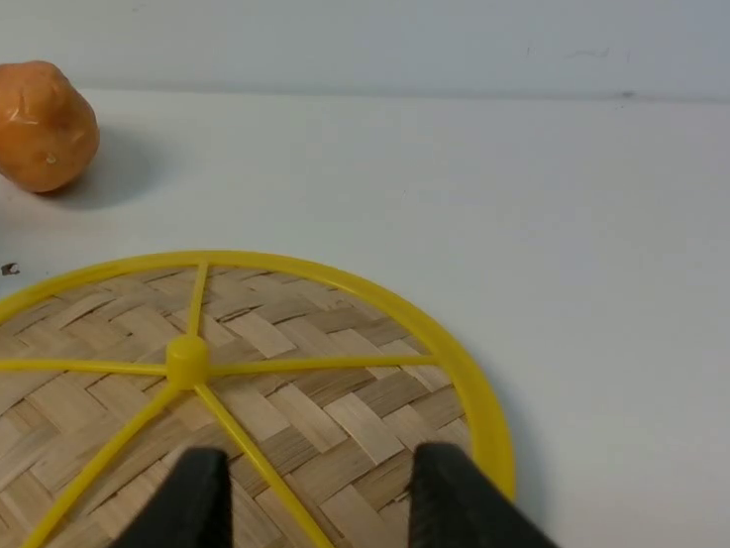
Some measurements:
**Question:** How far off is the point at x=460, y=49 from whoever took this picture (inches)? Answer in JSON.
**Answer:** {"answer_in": 22.1}

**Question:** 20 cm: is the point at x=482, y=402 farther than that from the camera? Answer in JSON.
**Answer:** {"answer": true}

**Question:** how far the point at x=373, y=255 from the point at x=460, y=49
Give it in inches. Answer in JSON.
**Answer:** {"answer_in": 7.8}

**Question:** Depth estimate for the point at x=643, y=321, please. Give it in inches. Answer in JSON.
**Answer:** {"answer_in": 15.5}

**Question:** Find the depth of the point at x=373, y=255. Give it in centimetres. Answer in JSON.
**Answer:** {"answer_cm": 42.3}

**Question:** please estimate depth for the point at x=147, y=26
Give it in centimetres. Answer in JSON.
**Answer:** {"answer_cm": 55.0}

